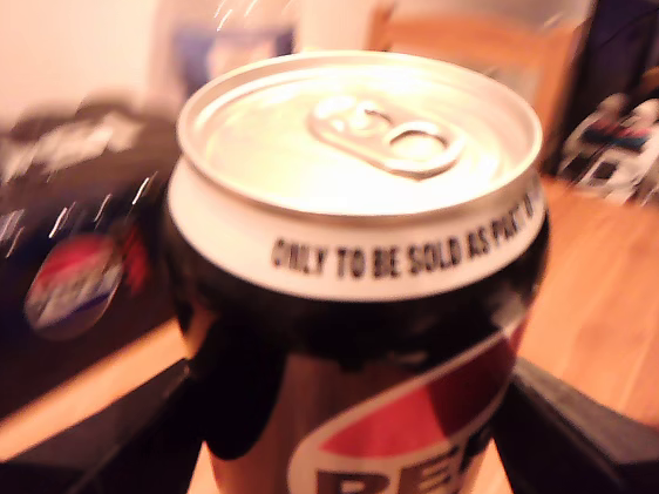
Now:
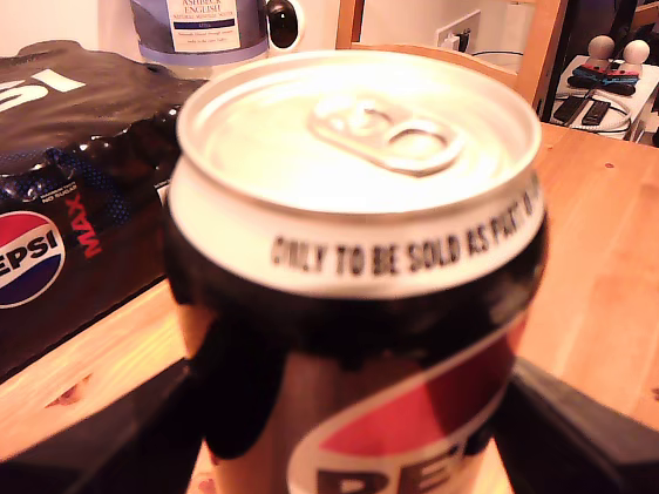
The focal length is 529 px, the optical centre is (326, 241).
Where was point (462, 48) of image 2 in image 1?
hidden
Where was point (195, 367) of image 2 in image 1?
on the gripper
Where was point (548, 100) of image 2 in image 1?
[555, 158]
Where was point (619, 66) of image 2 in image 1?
[630, 124]
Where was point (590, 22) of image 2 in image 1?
[603, 84]
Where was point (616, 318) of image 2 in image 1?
[595, 364]
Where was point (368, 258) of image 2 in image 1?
moved
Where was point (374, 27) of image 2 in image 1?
hidden
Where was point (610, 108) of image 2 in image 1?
[619, 167]
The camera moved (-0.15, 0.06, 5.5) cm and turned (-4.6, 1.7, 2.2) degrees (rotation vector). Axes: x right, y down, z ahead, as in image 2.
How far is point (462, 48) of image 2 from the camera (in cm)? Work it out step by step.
Same point in image 1: hidden, so can't triangulate
Depth: about 148.8 cm
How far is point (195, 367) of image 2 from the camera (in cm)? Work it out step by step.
Same point in image 1: it moves with the camera, so can't triangulate
Depth: about 8.9 cm
